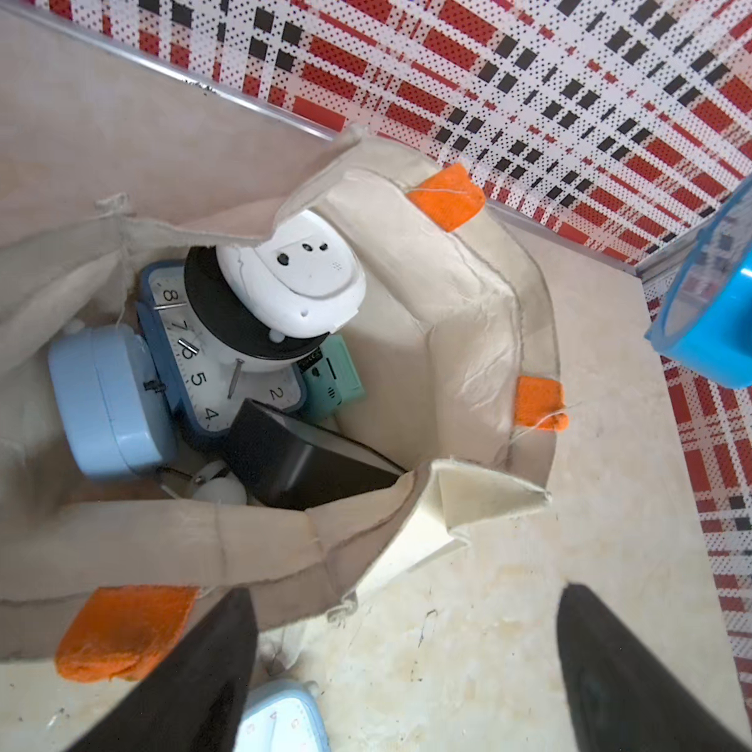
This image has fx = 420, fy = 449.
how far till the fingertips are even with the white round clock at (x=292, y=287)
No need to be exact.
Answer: about 21 cm
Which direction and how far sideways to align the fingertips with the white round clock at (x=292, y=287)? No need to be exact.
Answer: 8 cm left
